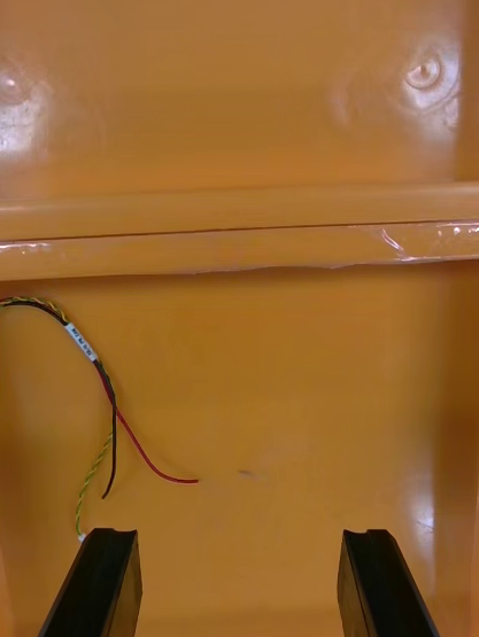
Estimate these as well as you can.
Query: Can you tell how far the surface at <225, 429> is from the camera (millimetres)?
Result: 266 mm from the camera.
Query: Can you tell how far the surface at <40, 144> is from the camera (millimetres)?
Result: 231 mm from the camera.
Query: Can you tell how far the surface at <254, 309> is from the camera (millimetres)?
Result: 252 mm from the camera.
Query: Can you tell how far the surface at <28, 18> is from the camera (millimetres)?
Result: 218 mm from the camera.
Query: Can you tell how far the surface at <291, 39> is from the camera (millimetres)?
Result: 225 mm from the camera.
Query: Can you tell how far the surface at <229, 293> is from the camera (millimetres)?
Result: 250 mm from the camera.
